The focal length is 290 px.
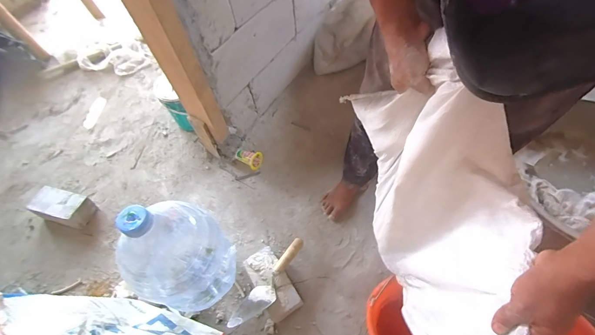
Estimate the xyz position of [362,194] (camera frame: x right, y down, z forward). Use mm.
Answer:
(223, 93, 1008)

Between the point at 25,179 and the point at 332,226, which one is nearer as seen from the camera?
the point at 332,226

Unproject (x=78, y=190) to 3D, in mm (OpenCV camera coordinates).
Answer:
(-810, 84, 1085)

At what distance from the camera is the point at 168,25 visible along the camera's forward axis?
68.7 centimetres

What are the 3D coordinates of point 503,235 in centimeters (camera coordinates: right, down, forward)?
(29.7, 9.8, 42.2)

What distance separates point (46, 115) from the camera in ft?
4.383

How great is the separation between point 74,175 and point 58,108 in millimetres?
453

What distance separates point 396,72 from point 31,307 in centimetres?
82.3

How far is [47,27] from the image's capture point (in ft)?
5.305

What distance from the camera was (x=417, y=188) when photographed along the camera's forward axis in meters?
0.485

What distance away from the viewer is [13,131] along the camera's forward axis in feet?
4.169

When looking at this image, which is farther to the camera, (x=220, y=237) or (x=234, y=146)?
(x=234, y=146)

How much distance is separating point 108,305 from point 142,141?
67.8 cm

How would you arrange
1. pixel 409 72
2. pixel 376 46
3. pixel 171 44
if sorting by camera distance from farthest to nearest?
pixel 171 44 → pixel 376 46 → pixel 409 72

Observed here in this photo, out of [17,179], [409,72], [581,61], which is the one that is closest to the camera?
[581,61]

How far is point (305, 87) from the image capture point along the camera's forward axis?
51.17 inches

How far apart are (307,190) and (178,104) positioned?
584mm

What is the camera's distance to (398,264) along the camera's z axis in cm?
60.6

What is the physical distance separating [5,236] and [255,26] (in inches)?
43.11

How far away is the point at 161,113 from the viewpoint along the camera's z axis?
1274 mm

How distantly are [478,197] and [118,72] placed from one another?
155.3 centimetres

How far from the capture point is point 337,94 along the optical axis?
1.281m
